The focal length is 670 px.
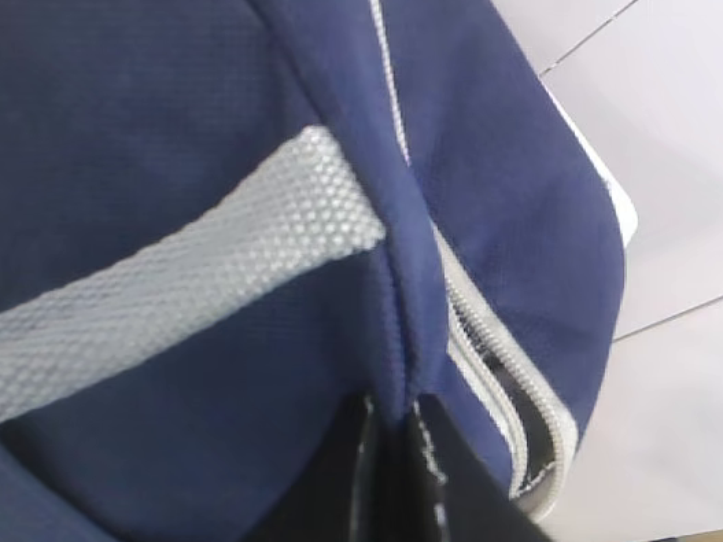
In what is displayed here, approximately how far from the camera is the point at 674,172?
0.84 m

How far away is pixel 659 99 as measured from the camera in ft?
2.69

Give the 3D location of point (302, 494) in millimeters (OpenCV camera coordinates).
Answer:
(-8, 30, 90)

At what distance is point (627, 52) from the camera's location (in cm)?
82.5

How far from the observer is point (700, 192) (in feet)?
2.71

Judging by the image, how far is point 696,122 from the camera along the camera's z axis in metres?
0.80

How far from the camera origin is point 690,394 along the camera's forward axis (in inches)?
37.74

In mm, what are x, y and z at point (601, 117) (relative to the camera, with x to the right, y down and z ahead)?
(312, -200, 871)

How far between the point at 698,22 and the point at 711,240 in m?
0.26

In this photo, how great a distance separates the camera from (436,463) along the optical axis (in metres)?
0.10

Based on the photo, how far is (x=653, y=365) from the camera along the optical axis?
3.179ft

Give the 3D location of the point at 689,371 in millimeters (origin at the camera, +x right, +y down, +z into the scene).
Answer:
(459, 140, 941)

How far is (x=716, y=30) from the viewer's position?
0.75 meters
